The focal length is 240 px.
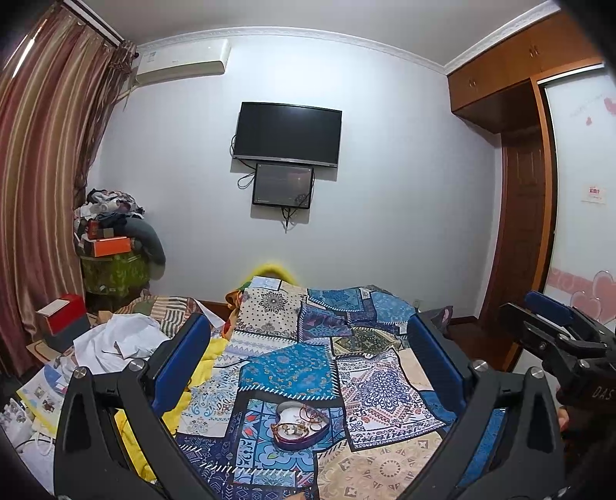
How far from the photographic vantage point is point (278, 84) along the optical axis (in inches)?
58.26

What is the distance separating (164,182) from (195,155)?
31.7 centimetres

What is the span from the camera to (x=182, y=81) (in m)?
1.384

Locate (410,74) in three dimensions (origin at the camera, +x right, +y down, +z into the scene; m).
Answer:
(0.910, -1.554, 1.539)

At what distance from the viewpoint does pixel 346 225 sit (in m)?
1.717

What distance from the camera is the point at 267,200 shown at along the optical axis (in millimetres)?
1562

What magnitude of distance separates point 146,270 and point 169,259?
22.4cm

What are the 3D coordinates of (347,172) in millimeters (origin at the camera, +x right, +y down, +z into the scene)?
(280, -548, 1650)

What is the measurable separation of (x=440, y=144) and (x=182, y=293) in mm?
2487

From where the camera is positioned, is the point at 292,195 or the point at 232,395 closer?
the point at 232,395

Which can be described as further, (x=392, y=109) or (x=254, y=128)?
(x=392, y=109)

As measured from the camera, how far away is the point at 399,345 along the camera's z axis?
67.4 centimetres

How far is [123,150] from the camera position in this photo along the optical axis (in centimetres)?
141.8

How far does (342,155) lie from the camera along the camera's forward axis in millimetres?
1626

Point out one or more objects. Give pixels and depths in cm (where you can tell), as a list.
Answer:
- patchwork bedspread [308, 369]: 51.2 cm
- television [287, 135]: 149.6 cm
- piled stand [116, 254]: 114.3 cm
- wardrobe [577, 167]
- red box [62, 314]
- purple heart-shaped jewelry box [301, 425]: 32.1 cm

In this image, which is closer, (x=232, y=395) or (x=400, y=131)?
(x=232, y=395)

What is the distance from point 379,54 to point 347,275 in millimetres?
1953

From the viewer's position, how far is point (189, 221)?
5.233ft
